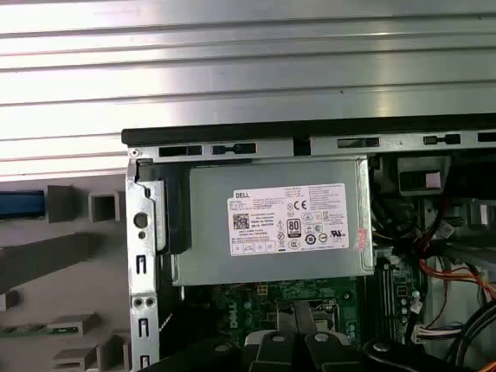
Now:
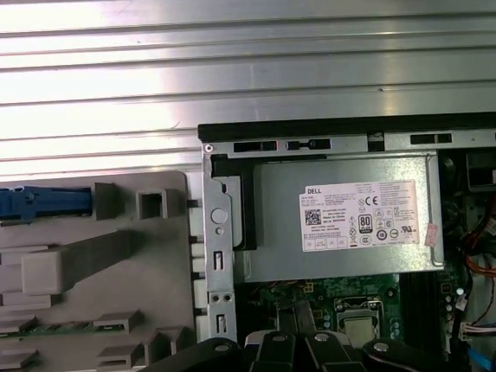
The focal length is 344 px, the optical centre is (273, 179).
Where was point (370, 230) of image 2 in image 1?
[299, 234]
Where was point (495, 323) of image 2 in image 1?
[447, 326]
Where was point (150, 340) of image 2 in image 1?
[103, 343]
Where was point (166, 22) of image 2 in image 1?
[125, 25]
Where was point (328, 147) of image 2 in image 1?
[253, 151]
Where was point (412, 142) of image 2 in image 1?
[339, 146]
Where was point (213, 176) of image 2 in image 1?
[137, 181]
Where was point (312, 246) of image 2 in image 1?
[240, 251]
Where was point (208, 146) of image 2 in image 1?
[133, 151]
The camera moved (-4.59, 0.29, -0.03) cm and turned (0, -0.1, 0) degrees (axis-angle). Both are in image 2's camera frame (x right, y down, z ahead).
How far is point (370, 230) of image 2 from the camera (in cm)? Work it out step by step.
Same point in image 1: (299, 234)
Lens distortion: small
Without the rotation = (299, 234) rotated by (0, 0.1, 0) degrees = (300, 234)
Parallax in x = 300 - 370 = -70 px
Pixels from centre = 300 - 273 = 27 px
Depth = (focal length * move right - pixels from centre * move ahead) / parallax = (344 * (-4.59) - 27 * (-0.03)) / (-70) = (-1578.96 - (-0.81)) / (-70) = -1578.15 / (-70) = 22.5 cm
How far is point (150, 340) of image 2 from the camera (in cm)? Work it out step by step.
Same point in image 1: (103, 343)
Lens distortion: small
Without the rotation = (103, 343) rotated by (0, 0.1, 0) degrees = (104, 343)
Parallax in x = 104 - 150 = -46 px
Pixels from centre = 104 - 273 = -169 px
Depth = (focal length * move right - pixels from centre * move ahead) / parallax = (344 * (-4.59) - (-169) * (-0.03)) / (-46) = (-1578.96 - 5.07) / (-46) = -1584.03 / (-46) = 34.4 cm
